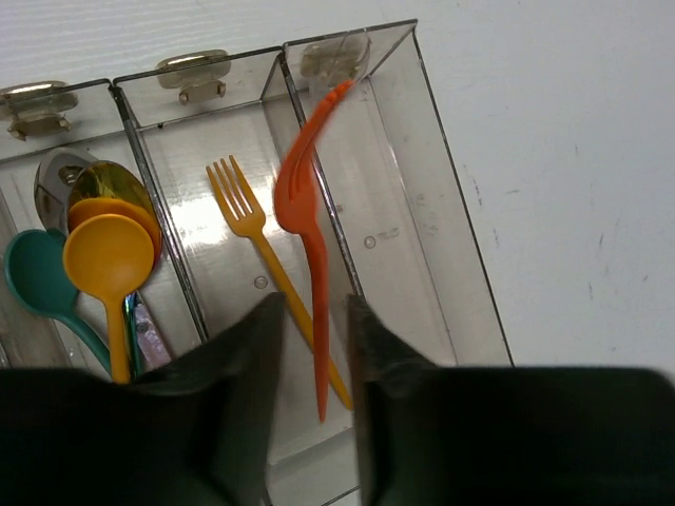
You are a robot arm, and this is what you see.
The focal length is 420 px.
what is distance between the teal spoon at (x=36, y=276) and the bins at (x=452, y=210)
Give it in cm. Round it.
23
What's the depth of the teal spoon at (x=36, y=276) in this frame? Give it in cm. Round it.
20
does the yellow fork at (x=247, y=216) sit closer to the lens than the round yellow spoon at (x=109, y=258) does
no
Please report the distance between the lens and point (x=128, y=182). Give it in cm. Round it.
20
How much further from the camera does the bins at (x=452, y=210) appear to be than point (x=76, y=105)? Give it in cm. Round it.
5
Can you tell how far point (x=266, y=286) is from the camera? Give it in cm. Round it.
26
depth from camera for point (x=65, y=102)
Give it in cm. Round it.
19
